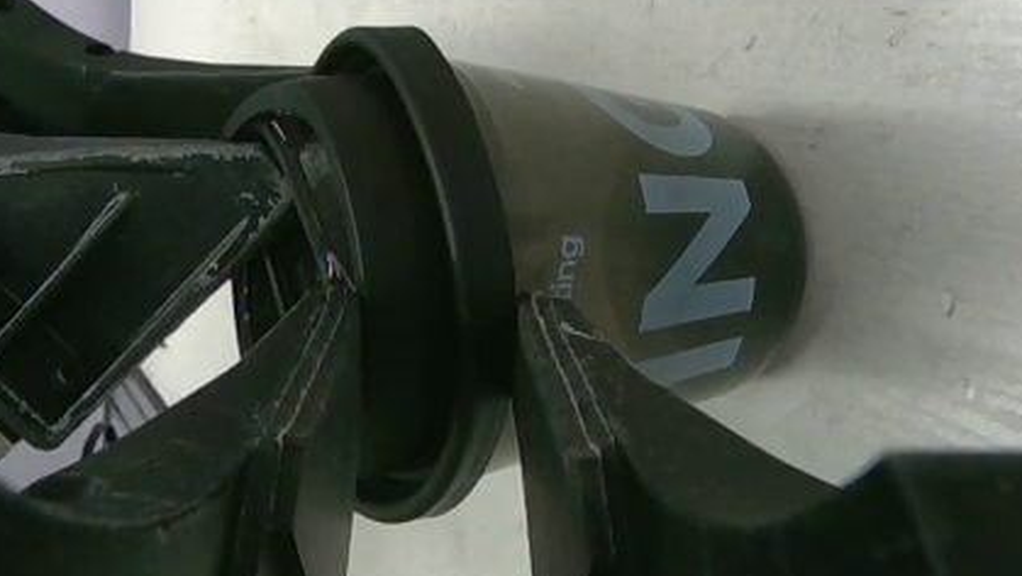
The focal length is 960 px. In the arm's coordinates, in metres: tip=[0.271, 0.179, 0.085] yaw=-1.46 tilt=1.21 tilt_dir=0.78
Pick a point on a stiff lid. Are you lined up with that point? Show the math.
Stiff lid: pixel (406, 125)
Spot straight below the gripper: (725, 250)
Error right in the image ≈ -0.006 m
Error up in the image ≈ 0.024 m
Image right, in the arm's axes = (cos(yaw), sin(yaw)) = (cos(-1.46), sin(-1.46)) = (0.111, -0.994)
Image up, in the arm's axes = (-sin(yaw), cos(yaw)) = (0.994, 0.111)
Move = error right × image right + error up × image up = -0.006 × (0.111, -0.994) + 0.024 × (0.994, 0.111) = (0.023, 0.009) m
Target = tip + move = (0.271, 0.179) + (0.023, 0.009) = (0.294, 0.188) m
Distance to move = √(0.023² + 0.009²) = 0.025 m
Lined up (within 0.02 m)? 0.025 ≥ 0.02, so no
